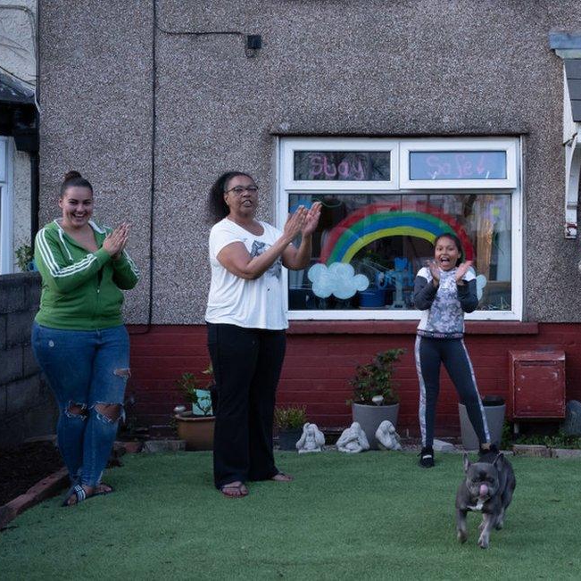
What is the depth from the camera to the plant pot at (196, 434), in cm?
735.5
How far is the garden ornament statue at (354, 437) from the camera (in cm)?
719.9
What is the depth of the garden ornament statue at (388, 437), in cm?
728.9
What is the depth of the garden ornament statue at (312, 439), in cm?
726.6
